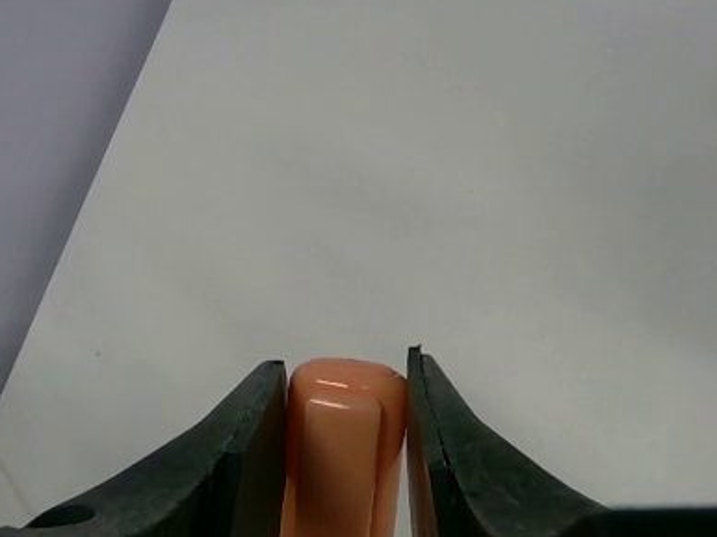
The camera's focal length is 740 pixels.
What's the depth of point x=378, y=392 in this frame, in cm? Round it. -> 13 cm
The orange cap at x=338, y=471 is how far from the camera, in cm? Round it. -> 13 cm
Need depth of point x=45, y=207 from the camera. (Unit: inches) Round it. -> 23 in
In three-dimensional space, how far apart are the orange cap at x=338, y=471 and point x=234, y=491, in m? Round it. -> 0.05 m
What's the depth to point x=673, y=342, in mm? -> 277 mm
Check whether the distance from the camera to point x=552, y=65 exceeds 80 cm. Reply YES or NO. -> NO
